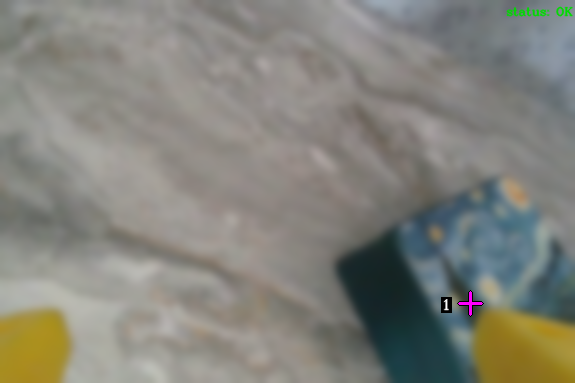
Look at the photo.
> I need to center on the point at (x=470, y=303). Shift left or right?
right
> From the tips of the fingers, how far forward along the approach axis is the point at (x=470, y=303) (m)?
roughly 0.144 metres
